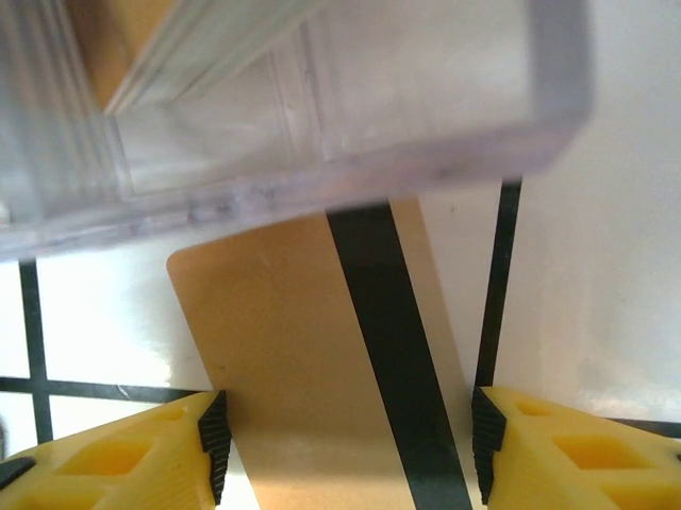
depth of the surface at <305, 283> (mm): 88
depth of the surface at <459, 209> (mm): 84
the surface at <70, 182> depth estimate (mm): 85
the surface at <397, 425> distance from lens (mm): 94
the surface at <565, 383> depth (from camera) (mm): 91
the surface at <161, 185> observed depth (mm): 84
